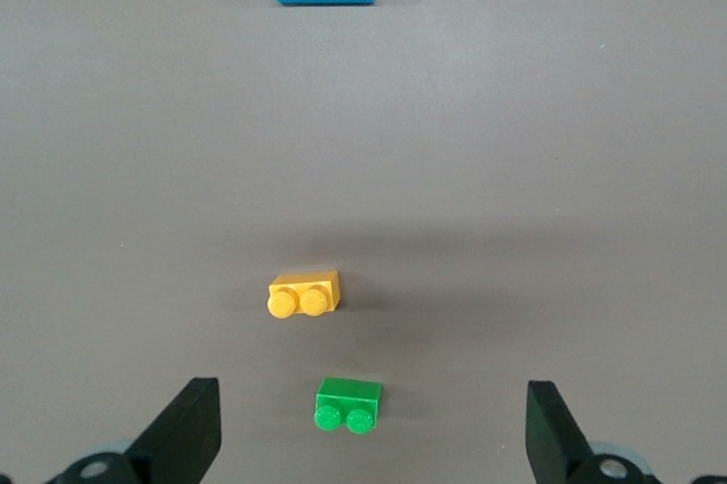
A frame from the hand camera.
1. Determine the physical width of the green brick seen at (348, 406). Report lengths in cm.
approximately 6.5 cm
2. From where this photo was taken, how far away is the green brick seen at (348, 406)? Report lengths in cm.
approximately 52.2 cm
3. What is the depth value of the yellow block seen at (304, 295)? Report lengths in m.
approximately 0.495 m
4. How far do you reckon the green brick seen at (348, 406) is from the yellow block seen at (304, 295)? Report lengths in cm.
approximately 12.7 cm
